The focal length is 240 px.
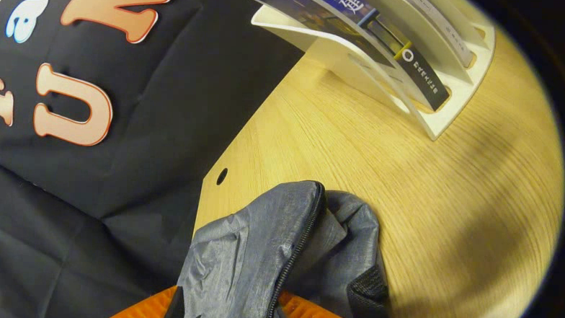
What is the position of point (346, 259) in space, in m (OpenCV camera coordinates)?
(0.063, 0.095, 0.183)

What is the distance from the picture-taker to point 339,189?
295 millimetres

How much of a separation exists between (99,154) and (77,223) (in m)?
0.397

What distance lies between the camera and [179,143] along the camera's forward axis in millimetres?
683

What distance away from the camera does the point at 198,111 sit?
2.103 ft

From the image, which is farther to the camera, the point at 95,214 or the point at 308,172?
the point at 95,214

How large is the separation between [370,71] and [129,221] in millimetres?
1002

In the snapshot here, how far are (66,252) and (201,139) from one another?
744mm

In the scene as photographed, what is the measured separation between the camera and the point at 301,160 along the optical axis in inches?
15.78

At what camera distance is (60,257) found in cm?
48.7

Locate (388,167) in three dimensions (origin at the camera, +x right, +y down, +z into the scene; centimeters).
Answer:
(12.6, 0.7, 25.5)

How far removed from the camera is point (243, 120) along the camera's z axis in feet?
2.302

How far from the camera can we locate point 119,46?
437 mm

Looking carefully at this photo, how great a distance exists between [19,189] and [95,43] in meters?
0.797

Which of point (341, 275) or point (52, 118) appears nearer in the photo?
point (341, 275)

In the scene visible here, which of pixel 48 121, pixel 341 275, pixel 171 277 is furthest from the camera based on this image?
pixel 171 277

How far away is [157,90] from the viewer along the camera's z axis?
561mm
